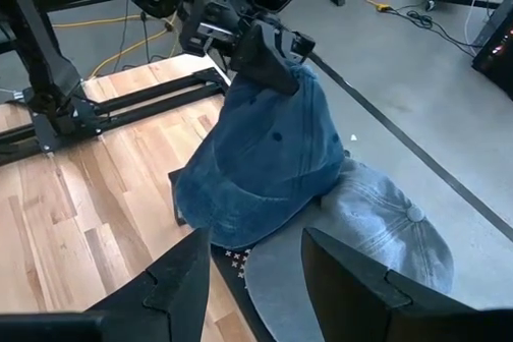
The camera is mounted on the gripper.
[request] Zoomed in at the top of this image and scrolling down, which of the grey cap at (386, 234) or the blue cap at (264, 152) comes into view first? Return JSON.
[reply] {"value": "the blue cap"}
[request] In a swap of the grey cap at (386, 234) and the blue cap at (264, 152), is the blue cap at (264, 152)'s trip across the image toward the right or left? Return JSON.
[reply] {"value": "right"}
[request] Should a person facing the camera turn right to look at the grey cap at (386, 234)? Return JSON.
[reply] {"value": "no"}
